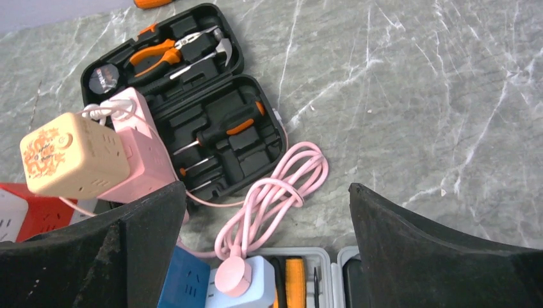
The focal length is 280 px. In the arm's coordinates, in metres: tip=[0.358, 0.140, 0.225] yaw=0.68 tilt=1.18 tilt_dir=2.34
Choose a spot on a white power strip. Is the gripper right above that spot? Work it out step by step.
White power strip: pixel (14, 205)
Going straight down, the gripper lands at: (307, 218)
Error right in the picture ≈ -0.271 m
Error up in the picture ≈ 0.004 m
Picture right, in the arm's axes = (cos(yaw), sin(yaw)) = (cos(0.68), sin(0.68)) = (0.778, 0.629)
Picture up, in the arm's axes = (-sin(yaw), cos(yaw)) = (-0.629, 0.778)
Move = error right · picture right + error up · picture up = -0.271 · (0.778, 0.629) + 0.004 · (-0.629, 0.778) = (-0.213, -0.167) m
Target = tip + move = (0.358, 0.140) + (-0.213, -0.167) = (0.145, -0.027) m
Distance to move = √((-0.213)² + (-0.167)²) = 0.271 m
Lined up (within 0.02 m)? 0.271 ≥ 0.02, so no
